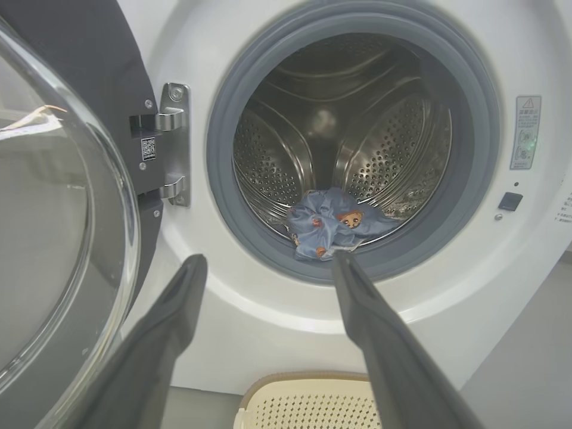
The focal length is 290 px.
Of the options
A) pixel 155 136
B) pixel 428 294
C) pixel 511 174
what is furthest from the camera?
pixel 428 294

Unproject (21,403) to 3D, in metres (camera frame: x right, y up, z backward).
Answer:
(-0.194, -0.138, -0.191)

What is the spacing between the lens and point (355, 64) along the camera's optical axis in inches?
23.47

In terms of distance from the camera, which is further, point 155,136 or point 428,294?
point 428,294

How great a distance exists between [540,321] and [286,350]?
3.020 ft

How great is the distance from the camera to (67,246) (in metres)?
0.209

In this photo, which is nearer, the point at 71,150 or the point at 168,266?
the point at 71,150

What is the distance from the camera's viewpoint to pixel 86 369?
0.185m

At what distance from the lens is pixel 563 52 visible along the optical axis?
0.273m

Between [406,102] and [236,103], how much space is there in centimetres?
45.7

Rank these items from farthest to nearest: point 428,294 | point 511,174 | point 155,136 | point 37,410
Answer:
point 428,294 > point 511,174 > point 155,136 > point 37,410

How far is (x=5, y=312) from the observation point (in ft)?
0.609

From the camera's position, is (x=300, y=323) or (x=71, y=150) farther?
(x=300, y=323)

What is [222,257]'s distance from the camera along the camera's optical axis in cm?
39.5

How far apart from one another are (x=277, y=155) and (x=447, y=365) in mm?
524

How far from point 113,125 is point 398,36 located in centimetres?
26.7

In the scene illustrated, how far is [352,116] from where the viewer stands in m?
0.647

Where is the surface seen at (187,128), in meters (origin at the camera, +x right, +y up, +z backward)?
(-0.107, 0.092, -0.315)

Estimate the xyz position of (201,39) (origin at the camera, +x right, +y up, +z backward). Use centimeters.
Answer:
(-8.3, 17.0, -28.5)

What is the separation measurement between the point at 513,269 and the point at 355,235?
0.693 ft

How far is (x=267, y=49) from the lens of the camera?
0.289 meters

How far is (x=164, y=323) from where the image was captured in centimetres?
7.3

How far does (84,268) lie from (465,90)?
15.39 inches
